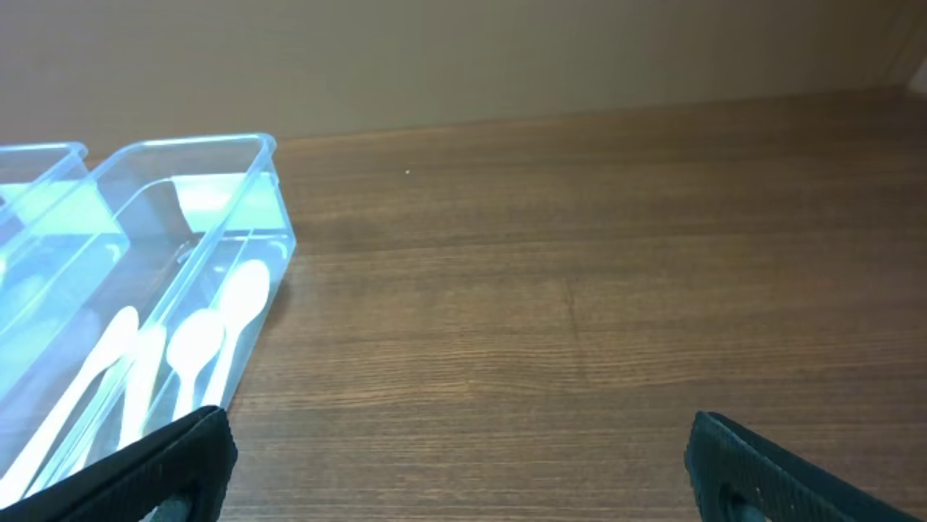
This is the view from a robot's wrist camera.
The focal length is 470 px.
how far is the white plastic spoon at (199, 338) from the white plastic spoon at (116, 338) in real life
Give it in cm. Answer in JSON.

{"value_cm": 6.1}

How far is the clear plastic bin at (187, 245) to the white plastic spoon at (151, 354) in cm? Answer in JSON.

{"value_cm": 13.7}

